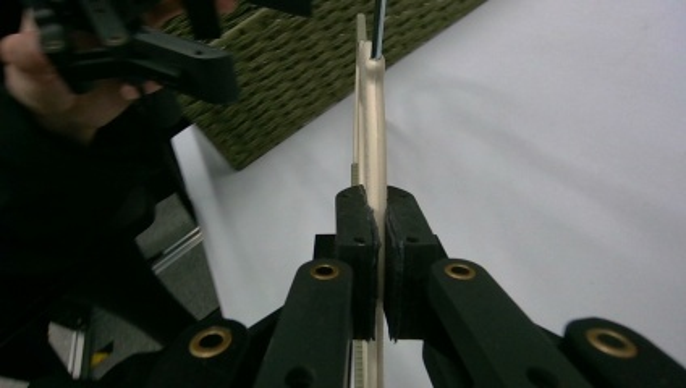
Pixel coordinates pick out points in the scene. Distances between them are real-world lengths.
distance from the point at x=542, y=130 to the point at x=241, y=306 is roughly 10.0 in
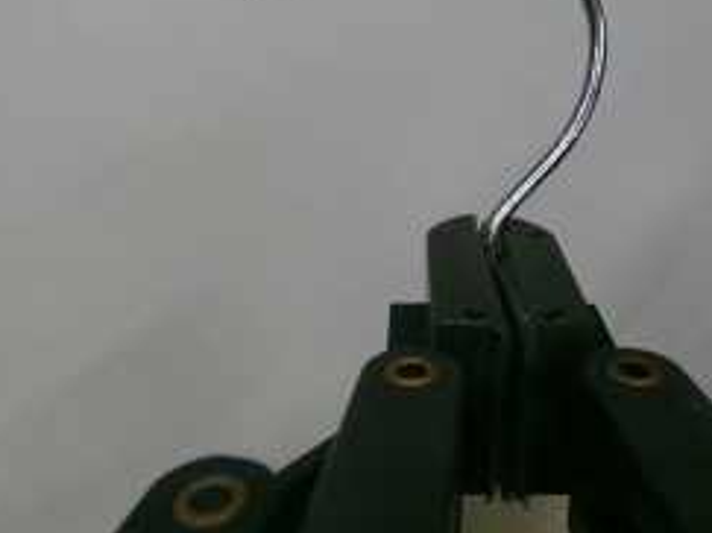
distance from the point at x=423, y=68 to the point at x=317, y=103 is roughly 1.9 in
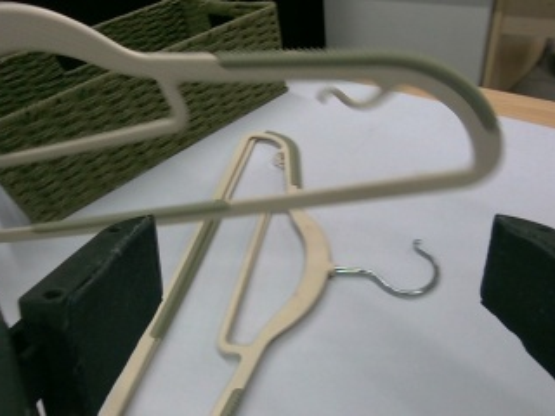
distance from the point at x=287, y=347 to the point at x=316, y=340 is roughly 0.8 in
